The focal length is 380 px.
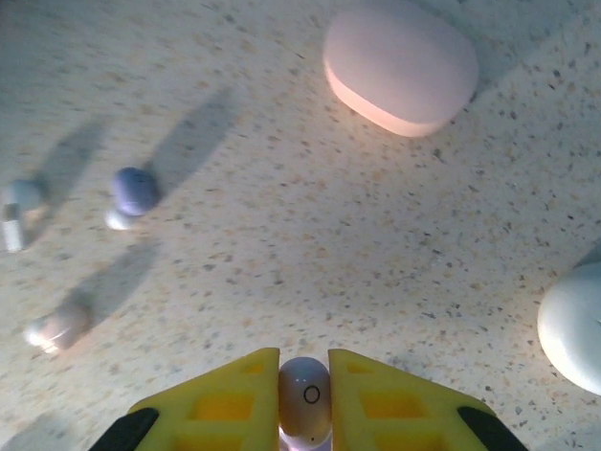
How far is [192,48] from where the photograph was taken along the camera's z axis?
0.566 feet

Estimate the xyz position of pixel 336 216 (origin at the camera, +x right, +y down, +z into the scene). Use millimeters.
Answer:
(15, -4, 162)

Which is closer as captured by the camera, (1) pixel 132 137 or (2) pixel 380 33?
(2) pixel 380 33

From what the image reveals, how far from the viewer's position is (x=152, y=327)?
168mm

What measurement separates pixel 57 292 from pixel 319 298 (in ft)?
0.402

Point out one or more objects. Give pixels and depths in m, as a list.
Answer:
- white case (576, 327): 0.133 m
- pale purple earbud (305, 394): 0.085 m
- closed pink case (402, 65): 0.138 m

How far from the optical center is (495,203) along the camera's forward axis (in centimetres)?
15.6

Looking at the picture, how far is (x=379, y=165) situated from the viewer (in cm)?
16.1

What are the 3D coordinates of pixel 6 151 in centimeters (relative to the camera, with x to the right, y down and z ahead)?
(-14.3, -3.6, 18.0)

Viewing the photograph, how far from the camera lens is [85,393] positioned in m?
0.170

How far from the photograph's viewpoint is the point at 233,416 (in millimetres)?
72

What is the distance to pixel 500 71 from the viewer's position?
158mm

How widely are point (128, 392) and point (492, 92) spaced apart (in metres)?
0.207

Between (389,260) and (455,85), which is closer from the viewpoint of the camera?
(455,85)

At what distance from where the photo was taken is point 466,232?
0.156 metres

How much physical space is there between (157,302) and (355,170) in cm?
10.6

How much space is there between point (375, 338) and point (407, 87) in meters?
0.101

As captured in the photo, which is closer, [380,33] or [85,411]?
[380,33]
